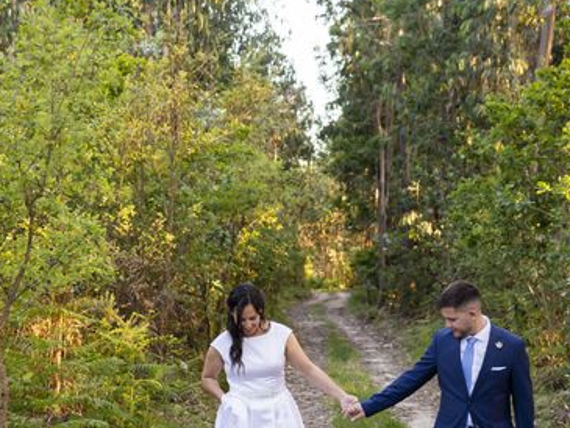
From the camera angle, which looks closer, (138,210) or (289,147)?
(138,210)

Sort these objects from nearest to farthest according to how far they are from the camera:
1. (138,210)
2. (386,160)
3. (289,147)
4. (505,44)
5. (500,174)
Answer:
(138,210), (500,174), (505,44), (386,160), (289,147)

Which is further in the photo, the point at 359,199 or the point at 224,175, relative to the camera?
the point at 359,199

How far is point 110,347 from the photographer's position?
32.3 ft

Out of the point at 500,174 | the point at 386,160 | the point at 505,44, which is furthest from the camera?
the point at 386,160

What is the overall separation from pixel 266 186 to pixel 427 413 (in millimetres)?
4625

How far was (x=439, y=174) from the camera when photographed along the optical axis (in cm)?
2441

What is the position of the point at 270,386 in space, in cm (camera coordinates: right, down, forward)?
(-11, 129, 680)

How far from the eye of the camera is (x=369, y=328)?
26793 mm

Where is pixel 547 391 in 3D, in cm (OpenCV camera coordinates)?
(368, 248, 1249)

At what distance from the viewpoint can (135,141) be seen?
40.5ft

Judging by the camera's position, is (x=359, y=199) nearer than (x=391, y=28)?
No

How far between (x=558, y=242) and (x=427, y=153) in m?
13.1

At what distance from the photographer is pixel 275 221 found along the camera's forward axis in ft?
51.9

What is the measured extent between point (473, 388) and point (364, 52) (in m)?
24.5

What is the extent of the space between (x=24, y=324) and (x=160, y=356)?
12.3ft

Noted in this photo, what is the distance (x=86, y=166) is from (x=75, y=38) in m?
1.51

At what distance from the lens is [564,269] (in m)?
12.9

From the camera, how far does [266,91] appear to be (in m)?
26.0

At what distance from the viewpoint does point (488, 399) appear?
5.68 metres

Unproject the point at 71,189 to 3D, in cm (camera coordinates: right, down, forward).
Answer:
(-143, -16, 634)

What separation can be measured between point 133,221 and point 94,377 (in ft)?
11.9

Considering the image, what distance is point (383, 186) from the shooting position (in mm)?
30749
